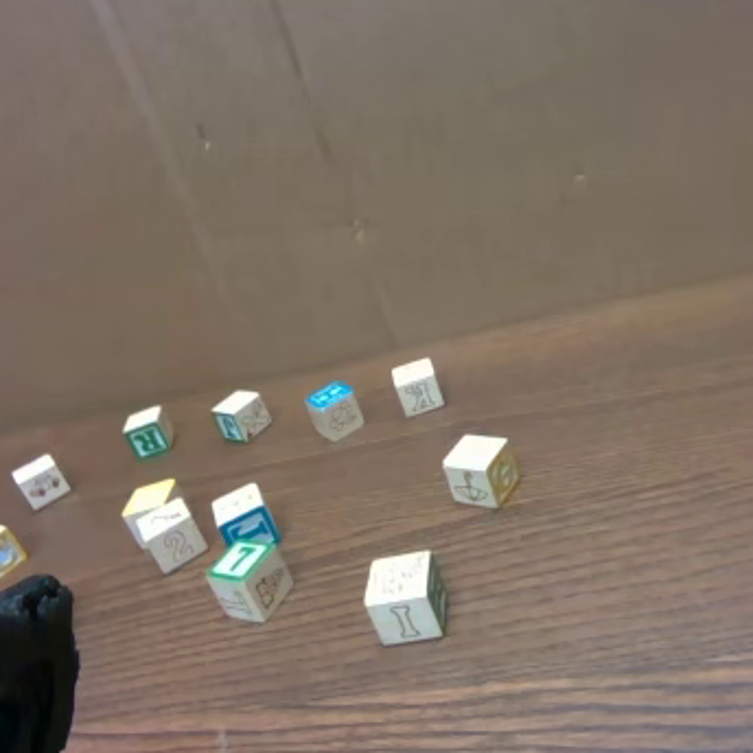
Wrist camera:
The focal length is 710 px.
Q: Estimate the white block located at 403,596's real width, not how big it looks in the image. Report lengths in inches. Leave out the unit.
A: 1.5
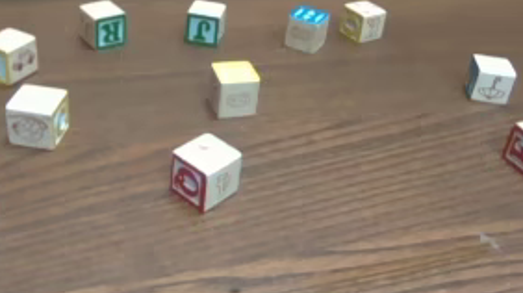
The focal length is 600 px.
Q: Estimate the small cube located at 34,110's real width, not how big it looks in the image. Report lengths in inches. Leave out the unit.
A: 1.5
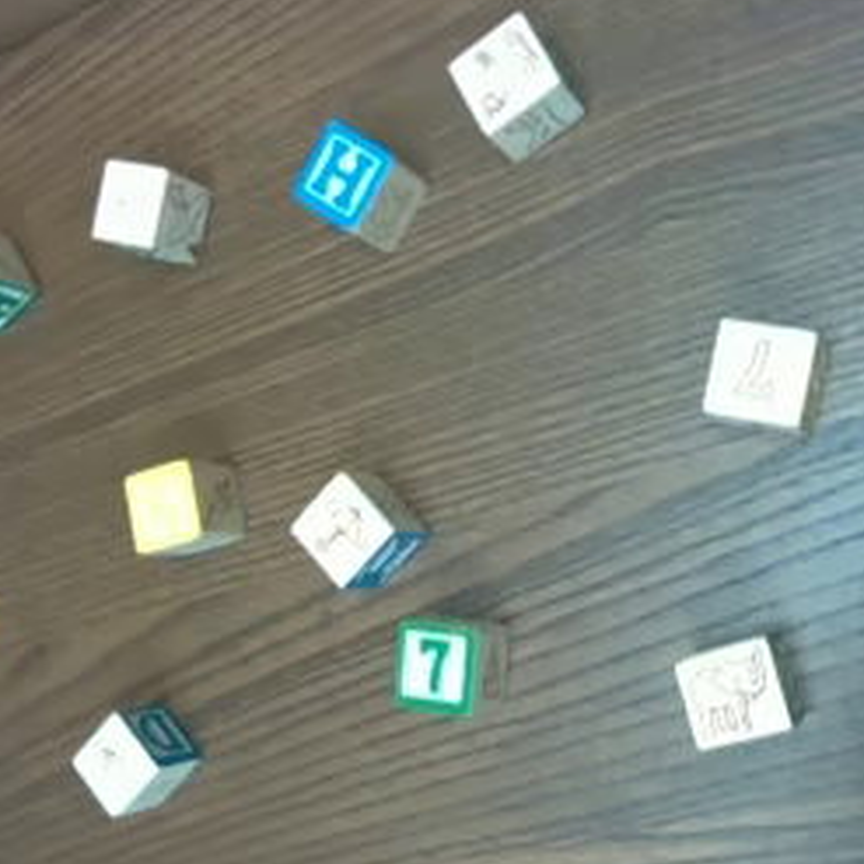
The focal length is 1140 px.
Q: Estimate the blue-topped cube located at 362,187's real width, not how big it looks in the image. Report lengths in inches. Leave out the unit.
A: 1.6
